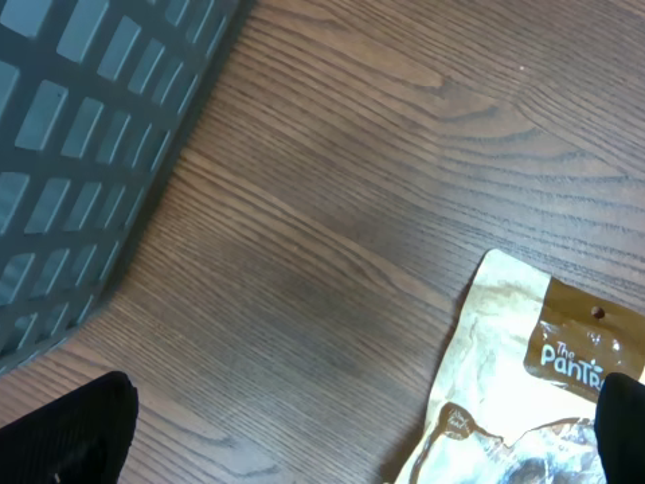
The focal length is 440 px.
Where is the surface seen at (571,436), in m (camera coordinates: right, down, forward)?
(0.150, 0.117, 0.248)

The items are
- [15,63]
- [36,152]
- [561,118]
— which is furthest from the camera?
[561,118]

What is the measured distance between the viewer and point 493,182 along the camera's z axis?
0.900 ft

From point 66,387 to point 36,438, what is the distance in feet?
1.012

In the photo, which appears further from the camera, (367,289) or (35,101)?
(367,289)

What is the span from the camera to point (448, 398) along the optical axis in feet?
0.895

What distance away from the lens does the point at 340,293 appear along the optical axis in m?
0.293

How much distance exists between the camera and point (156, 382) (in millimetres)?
318

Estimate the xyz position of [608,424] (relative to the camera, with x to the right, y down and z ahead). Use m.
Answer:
(0.059, 0.038, 0.085)

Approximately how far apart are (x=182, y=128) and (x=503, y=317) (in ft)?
0.761

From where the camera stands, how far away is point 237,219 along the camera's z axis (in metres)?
0.305

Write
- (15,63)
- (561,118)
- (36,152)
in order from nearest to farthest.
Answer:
1. (15,63)
2. (36,152)
3. (561,118)

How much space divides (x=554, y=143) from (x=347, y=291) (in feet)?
0.540

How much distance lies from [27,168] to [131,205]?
0.089 meters

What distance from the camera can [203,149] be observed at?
308 millimetres

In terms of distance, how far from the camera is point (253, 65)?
0.985ft

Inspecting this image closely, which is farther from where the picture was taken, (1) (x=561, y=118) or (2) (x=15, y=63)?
(1) (x=561, y=118)

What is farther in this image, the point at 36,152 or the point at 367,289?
the point at 367,289

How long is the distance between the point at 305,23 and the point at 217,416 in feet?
0.904

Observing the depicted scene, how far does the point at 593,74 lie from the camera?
26.2 centimetres

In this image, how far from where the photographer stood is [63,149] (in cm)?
18.5

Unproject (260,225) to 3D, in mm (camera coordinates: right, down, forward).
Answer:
(-42, -11, 302)

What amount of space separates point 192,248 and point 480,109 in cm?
21.4
